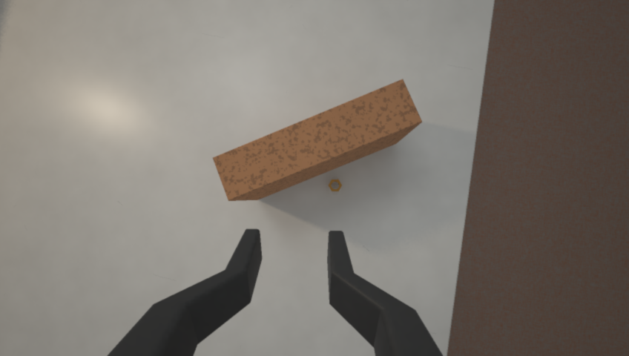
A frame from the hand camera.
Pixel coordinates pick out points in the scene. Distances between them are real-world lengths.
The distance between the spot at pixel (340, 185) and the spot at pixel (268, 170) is 123 mm.
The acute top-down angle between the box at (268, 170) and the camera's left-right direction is 22 deg.
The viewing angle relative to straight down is 6 deg.
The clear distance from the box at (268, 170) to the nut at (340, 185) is 12 mm.
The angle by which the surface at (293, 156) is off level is 0 deg.
